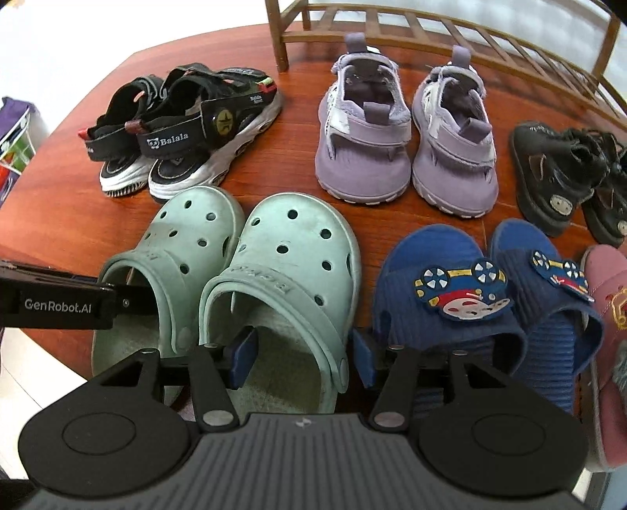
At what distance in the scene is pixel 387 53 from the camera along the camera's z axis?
1.199 feet

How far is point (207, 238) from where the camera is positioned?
0.181 m

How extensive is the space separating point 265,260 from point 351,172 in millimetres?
99

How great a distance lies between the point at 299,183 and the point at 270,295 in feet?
0.464

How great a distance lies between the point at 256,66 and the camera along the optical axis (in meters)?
0.369

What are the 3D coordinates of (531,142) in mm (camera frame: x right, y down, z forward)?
(215, -115, 199)

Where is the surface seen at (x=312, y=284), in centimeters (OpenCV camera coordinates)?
(0.4, 1.2, 15.6)

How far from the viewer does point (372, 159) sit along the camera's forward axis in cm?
20.7

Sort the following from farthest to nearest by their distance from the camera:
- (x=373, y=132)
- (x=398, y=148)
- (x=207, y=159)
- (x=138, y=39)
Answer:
(x=138, y=39) > (x=207, y=159) > (x=398, y=148) > (x=373, y=132)

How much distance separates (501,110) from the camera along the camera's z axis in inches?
11.29

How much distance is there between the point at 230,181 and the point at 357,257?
14.3cm

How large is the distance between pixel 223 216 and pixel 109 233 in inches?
5.85

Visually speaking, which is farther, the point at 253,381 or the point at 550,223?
the point at 550,223

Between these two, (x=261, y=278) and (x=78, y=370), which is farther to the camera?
(x=78, y=370)

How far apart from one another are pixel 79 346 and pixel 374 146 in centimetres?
29.2

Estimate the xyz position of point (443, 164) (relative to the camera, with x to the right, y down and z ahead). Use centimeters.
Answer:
(10.6, -7.6, 20.0)

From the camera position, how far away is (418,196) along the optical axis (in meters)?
0.225

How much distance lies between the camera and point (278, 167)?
0.837ft

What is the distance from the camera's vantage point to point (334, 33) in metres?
0.296

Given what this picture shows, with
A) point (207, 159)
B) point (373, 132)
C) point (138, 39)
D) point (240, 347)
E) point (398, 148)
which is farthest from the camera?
point (138, 39)

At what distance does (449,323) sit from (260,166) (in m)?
0.208

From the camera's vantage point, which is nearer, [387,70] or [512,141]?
[387,70]

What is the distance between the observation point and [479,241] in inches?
8.00
